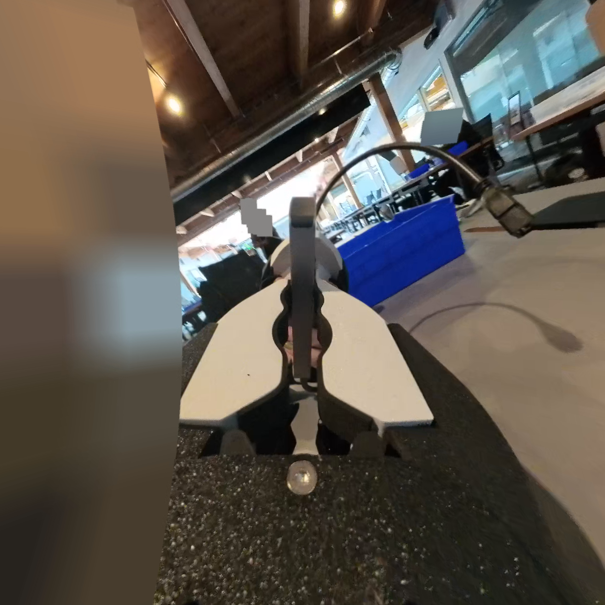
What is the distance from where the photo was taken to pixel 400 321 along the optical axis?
351 mm

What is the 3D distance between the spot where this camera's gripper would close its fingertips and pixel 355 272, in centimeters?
29.8

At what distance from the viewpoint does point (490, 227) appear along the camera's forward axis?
496 mm

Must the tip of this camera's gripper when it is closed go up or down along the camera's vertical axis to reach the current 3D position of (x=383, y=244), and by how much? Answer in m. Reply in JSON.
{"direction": "up", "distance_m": 0.085}

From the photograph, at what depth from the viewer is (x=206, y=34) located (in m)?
2.979

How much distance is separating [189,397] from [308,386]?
242 millimetres

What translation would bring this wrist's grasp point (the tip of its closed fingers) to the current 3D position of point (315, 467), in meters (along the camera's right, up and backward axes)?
(0.003, -0.043, 0.093)

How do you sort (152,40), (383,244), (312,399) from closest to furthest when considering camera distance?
(312,399) < (383,244) < (152,40)

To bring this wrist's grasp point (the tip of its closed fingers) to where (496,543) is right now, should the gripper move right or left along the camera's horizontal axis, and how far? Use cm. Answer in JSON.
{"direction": "right", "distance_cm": 3.1}

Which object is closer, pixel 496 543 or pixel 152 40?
pixel 496 543

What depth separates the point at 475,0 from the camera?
362.7 centimetres

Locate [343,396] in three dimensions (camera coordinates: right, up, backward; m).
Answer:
(0.011, -0.025, -0.068)

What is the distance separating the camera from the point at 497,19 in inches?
140.15

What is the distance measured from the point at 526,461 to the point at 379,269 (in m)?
0.323

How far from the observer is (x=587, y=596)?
9.5 cm

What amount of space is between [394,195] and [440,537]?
4543 millimetres

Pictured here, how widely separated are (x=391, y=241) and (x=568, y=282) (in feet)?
0.724

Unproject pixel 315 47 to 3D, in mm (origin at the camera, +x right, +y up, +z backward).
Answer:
(217, 4132, -4107)

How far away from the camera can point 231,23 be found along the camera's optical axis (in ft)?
9.879

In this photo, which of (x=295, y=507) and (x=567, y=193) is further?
(x=567, y=193)

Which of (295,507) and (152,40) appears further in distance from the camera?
(152,40)

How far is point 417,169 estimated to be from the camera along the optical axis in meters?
3.505

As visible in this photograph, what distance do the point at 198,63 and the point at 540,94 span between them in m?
4.689

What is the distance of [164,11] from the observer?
2.554m

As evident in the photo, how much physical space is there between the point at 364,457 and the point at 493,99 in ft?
20.387

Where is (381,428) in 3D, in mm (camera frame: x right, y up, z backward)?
(19, -30, -61)

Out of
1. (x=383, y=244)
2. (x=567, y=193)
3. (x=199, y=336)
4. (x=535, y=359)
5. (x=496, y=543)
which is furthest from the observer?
(x=567, y=193)
